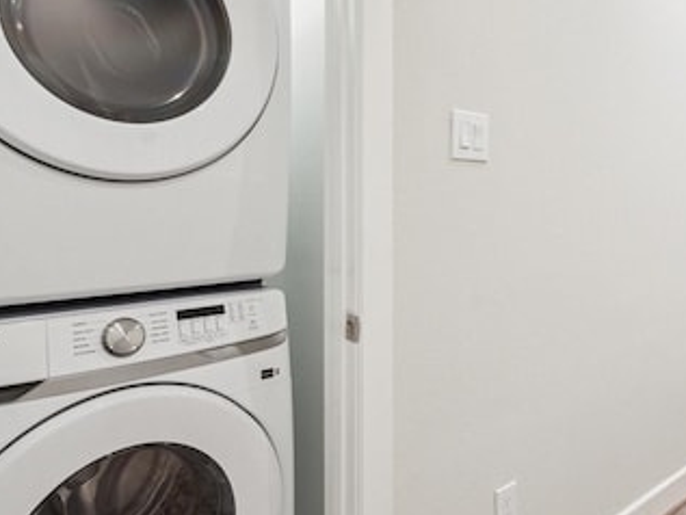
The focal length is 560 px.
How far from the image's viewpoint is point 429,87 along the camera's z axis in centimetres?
117

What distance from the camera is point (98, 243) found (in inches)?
38.8

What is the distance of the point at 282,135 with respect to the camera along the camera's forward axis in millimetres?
1138

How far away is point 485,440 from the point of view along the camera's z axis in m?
1.33

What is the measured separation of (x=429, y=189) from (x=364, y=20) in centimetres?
37

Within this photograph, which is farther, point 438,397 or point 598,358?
point 598,358

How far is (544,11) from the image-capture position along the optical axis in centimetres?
134

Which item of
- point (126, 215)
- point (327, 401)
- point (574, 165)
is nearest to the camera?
point (126, 215)

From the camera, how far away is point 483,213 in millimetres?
1275

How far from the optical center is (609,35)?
4.89ft

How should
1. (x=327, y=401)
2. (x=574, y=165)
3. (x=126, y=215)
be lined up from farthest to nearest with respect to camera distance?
(x=574, y=165), (x=327, y=401), (x=126, y=215)

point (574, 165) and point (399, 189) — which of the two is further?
point (574, 165)

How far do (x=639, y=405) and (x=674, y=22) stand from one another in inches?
50.7

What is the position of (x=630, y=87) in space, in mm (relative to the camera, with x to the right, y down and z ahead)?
(894, -527, 1569)

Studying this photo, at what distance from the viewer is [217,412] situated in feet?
3.40

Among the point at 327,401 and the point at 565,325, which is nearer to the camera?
the point at 327,401

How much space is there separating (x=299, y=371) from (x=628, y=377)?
100 cm

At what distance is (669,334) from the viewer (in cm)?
177

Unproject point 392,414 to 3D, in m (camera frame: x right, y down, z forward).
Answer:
(0.11, 0.32, 1.18)

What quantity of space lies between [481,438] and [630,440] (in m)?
0.69

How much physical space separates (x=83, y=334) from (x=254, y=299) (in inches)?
11.2

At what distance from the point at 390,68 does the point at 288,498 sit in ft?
2.84

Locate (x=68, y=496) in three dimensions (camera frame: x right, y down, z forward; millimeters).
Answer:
(-430, 384, 1038)
